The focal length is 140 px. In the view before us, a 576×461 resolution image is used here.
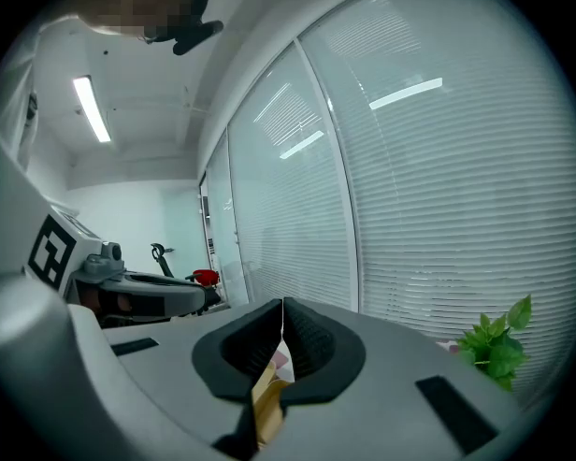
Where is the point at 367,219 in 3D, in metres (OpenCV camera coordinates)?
(0.287, -0.039, 0.468)

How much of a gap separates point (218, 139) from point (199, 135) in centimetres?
158.0

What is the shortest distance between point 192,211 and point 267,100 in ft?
8.578

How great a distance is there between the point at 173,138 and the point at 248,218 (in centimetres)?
292.9

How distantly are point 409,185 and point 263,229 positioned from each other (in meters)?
0.827

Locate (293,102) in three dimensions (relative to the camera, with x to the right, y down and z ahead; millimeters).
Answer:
(31, -696, 607)

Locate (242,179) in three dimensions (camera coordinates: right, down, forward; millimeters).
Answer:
(-374, -424, 1093)

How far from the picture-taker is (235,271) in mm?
1462

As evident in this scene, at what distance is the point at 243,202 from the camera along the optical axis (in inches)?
44.16

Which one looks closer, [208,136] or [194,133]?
[208,136]

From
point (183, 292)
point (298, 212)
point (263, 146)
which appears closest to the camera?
point (183, 292)

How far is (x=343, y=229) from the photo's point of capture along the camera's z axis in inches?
21.38

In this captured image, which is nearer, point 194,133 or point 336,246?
point 336,246

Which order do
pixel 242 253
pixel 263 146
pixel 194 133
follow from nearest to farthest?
pixel 263 146 → pixel 242 253 → pixel 194 133

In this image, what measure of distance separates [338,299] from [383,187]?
1.639ft

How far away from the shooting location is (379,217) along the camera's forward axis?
43.7cm

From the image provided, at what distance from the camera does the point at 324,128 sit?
52.5 centimetres

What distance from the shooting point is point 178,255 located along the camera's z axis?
90.66 inches

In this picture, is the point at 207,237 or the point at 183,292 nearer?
the point at 183,292

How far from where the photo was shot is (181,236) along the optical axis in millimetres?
2384

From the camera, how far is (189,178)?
2.509 metres

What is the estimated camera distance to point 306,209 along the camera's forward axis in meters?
0.672

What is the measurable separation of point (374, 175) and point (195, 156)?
3.494 metres
